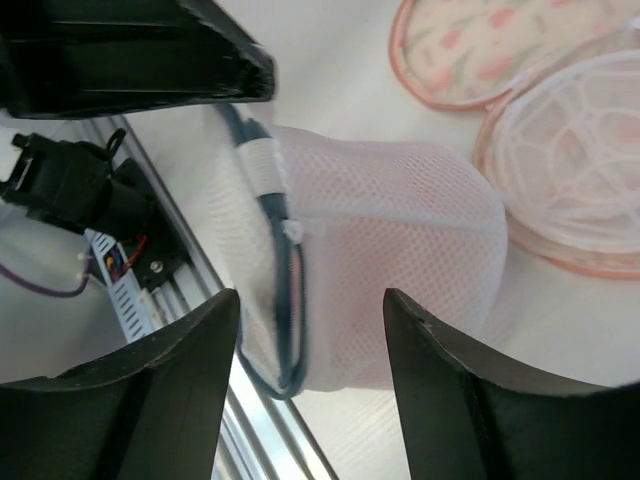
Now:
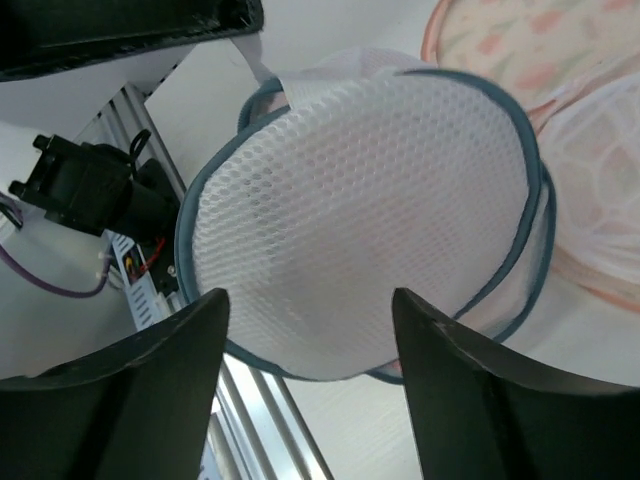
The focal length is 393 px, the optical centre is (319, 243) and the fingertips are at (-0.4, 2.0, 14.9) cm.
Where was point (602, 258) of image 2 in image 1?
[558, 230]
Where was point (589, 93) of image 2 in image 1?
[541, 82]
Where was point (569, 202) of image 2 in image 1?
[527, 182]
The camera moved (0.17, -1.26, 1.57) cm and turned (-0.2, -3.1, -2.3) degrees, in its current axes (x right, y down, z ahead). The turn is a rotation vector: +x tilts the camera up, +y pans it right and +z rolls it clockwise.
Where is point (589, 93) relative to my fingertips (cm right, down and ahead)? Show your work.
Match in image 1: (541, 82)
Lens distortion: small
With the camera's turn undone = (541, 82) rotated by (0.2, 3.1, 2.3) degrees = (577, 85)
Shift in x = 577 - 589 = -12 px
Pixels from centre = 577 - 319 = 258 px
Depth = (focal length · move right - pixels from centre · move ahead) / shift = (393 · 0.17 - 258 · 1.57) / (-12) = (66.81 - 405.06) / (-12) = -338.25 / (-12) = 28.2 cm
Right of the camera ≈ 19.6 cm
Down from the camera ≈ -10.9 cm
From the fingertips = (right, down, depth) - fingertips = (19.6, -10.9, 28.2) - (-0.4, 2.0, 14.9) = (20.0, -12.9, 13.3) cm
Would closing now pinch that exact spot? no
